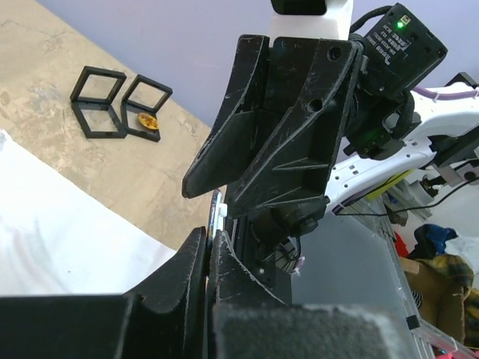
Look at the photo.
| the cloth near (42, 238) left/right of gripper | left |
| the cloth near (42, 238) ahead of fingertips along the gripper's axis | 4.2 inches |
